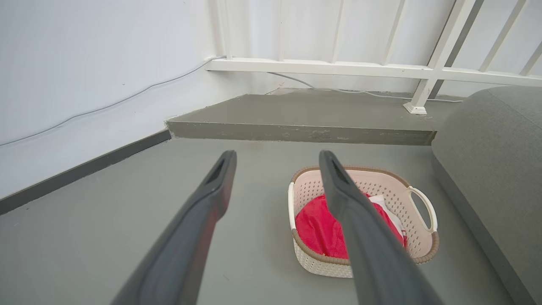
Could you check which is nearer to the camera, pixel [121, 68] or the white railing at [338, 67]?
Pixel [121, 68]
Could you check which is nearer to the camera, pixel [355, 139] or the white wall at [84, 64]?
The white wall at [84, 64]
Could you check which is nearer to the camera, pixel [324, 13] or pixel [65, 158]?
Pixel [65, 158]
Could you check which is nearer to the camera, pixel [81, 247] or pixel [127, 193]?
Pixel [81, 247]
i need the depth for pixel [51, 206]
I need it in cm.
About 57.4cm
